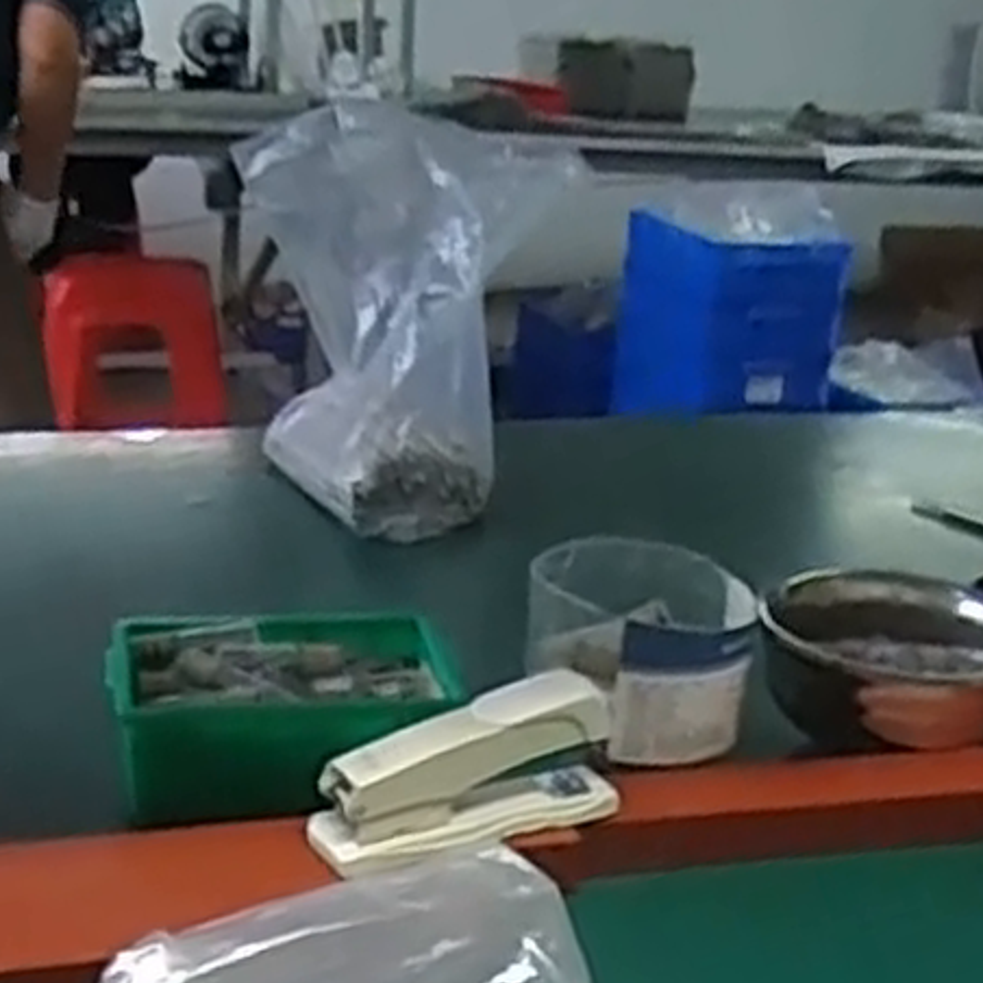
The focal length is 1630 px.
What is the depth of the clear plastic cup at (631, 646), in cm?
71.7
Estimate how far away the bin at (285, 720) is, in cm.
71.4
